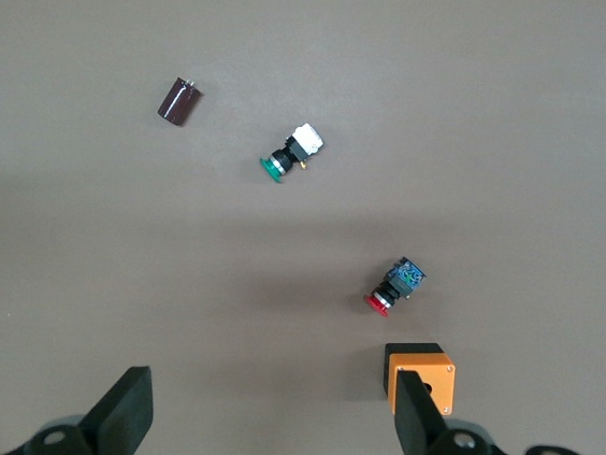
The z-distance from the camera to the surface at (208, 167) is 53.9 cm.
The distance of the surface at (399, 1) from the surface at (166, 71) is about 30.1 cm.
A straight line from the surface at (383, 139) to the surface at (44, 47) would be 43.8 cm long.
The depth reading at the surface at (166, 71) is 51.8 cm.
